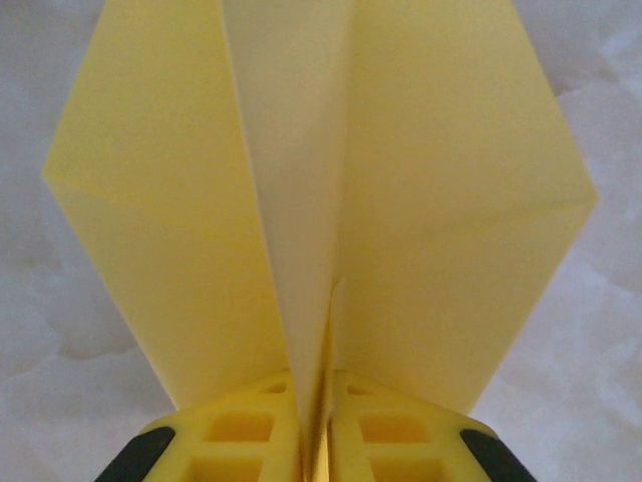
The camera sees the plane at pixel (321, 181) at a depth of 3.4 inches.
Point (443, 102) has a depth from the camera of 3.4 inches.
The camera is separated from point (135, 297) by 3.6 inches.
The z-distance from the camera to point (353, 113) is 3.4 inches.
